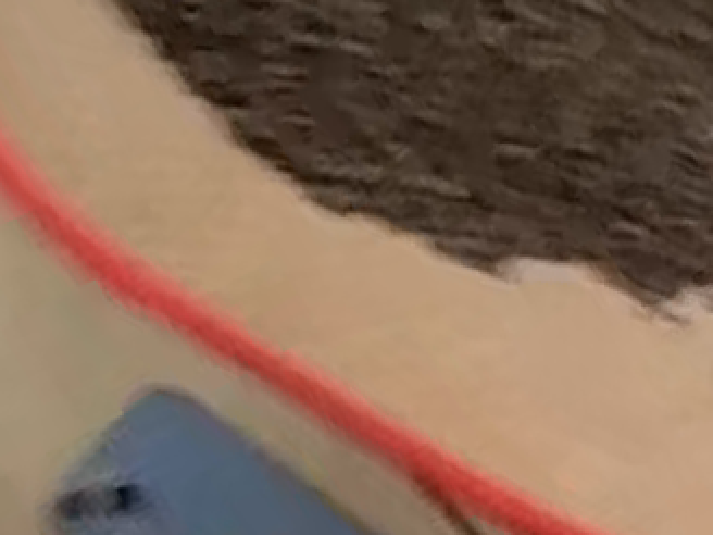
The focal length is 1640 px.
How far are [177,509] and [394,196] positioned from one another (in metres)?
0.15

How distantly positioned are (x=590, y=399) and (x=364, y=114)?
142 millimetres

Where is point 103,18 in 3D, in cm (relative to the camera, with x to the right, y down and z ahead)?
(-9.8, -9.7, 64.8)

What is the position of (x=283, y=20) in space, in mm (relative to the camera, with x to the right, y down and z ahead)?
(-28, -95, 639)

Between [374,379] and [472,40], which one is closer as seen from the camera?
[374,379]

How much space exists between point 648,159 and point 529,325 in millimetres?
93

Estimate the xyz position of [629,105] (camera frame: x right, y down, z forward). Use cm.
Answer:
(11.2, -6.6, 66.6)

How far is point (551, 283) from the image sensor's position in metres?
0.64

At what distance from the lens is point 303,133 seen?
2.093ft

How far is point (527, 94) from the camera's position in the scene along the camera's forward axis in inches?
25.77

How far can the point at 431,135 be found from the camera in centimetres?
64.5

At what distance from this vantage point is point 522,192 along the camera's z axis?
64.8 cm

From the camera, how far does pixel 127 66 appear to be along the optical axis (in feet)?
2.09

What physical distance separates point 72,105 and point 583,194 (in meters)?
0.20

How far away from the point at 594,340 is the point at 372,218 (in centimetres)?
9.8

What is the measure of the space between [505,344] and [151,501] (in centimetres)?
14.4

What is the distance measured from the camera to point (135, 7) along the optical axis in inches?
25.83

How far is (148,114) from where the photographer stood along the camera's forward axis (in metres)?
0.63

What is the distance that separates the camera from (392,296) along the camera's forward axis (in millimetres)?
615
